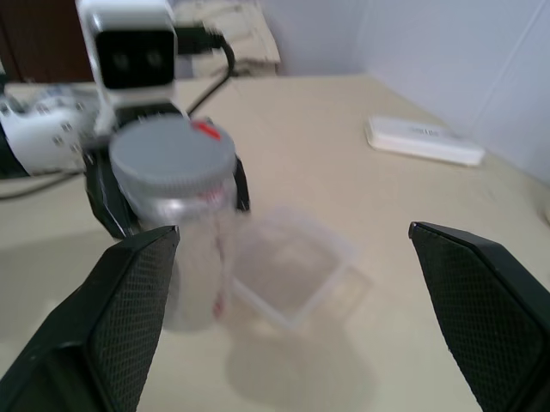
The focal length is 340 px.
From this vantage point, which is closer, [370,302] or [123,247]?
[123,247]

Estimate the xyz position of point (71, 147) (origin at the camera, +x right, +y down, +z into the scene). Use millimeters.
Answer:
(-146, -41, 248)

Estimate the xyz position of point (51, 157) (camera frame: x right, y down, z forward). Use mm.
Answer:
(-160, -34, 246)

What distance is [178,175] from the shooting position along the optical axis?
124 millimetres

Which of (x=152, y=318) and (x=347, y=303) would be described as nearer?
(x=152, y=318)

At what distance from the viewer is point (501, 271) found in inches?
2.64

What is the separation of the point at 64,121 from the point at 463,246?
0.259 meters

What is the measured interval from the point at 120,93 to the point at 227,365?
0.220 metres

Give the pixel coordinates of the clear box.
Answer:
(287, 267)

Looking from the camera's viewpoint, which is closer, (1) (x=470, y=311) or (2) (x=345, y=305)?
(1) (x=470, y=311)

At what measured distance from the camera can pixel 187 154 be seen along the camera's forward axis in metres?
0.135

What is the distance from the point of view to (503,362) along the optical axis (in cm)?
6.4

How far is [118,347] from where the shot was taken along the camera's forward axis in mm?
64

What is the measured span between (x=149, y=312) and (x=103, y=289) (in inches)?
0.68

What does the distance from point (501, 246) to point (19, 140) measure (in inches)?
11.03

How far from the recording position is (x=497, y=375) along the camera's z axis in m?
0.065

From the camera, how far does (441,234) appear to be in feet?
0.289

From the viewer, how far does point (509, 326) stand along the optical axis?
62 mm
